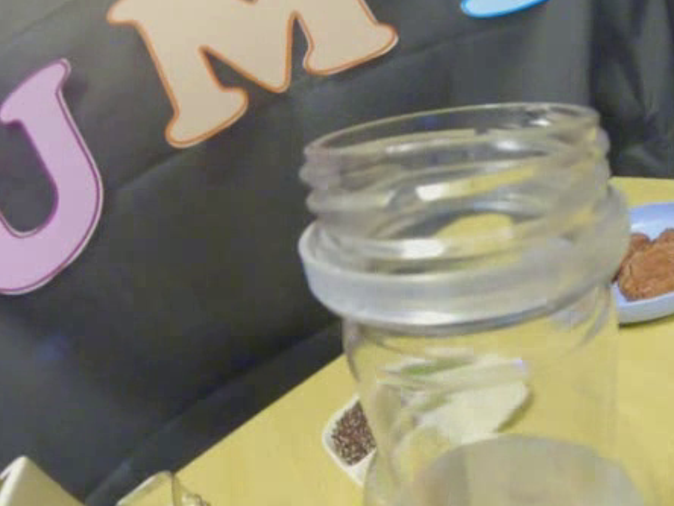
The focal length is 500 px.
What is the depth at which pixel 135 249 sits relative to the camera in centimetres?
61.5

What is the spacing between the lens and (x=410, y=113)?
2.141 ft

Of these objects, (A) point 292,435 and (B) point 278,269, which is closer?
(A) point 292,435

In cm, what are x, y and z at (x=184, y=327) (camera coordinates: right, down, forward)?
(-21.0, 9.9, 64.3)

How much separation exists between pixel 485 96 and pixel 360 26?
8.49 inches

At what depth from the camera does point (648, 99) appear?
70.3cm

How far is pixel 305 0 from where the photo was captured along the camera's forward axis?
59.7 centimetres

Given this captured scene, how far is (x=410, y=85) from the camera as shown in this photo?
0.647 m

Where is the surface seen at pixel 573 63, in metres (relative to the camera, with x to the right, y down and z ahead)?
(0.324, -0.355, 0.665)

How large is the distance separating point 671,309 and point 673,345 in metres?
0.041

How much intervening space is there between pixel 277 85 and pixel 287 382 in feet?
1.468

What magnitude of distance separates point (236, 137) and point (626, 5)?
0.673 m

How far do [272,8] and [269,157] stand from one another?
23.6 centimetres

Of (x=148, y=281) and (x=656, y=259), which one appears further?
(x=148, y=281)

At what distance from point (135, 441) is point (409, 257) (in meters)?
0.725

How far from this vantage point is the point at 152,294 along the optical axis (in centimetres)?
62.7

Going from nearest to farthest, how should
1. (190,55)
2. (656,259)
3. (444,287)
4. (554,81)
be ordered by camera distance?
(444,287) < (656,259) < (190,55) < (554,81)

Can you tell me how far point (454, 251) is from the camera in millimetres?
63

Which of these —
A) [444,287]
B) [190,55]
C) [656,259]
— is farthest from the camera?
[190,55]

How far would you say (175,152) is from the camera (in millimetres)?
606

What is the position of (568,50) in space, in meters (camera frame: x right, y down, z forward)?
(0.314, -0.378, 0.663)

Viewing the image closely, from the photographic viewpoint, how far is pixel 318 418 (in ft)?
1.340

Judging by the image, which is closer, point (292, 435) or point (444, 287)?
point (444, 287)
